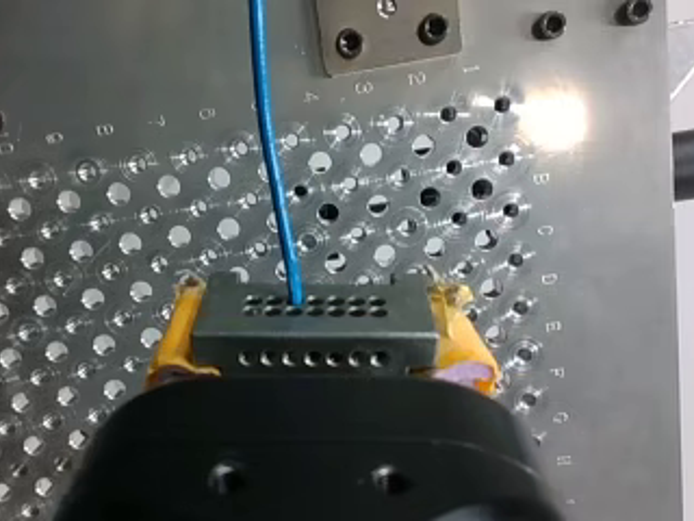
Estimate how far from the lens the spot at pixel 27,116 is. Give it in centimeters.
around 26.4 cm
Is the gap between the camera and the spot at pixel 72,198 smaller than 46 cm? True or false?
true
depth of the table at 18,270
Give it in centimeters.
around 27.1 cm
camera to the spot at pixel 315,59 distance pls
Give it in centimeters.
around 26.5 cm
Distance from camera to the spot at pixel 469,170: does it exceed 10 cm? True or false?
true
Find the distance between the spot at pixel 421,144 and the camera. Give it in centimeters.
around 27.2 cm
